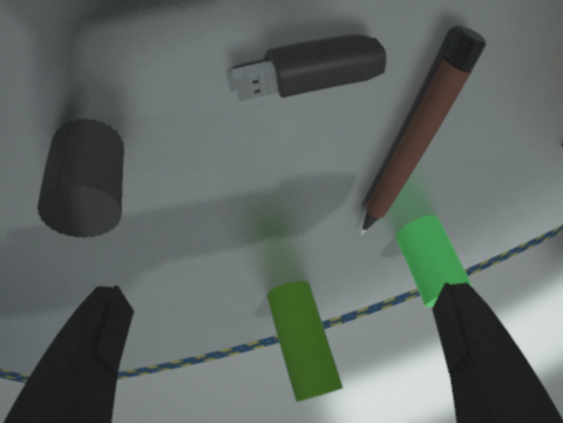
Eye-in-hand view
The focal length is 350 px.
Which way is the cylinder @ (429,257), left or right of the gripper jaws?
The cylinder @ (429,257) lies to the gripper's right.
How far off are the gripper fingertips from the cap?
The cap is located 7.1 centimetres from the end effector's fingertips.
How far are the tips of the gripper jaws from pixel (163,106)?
From the fingertips, the distance to pixel (163,106) comes to 7.3 centimetres.
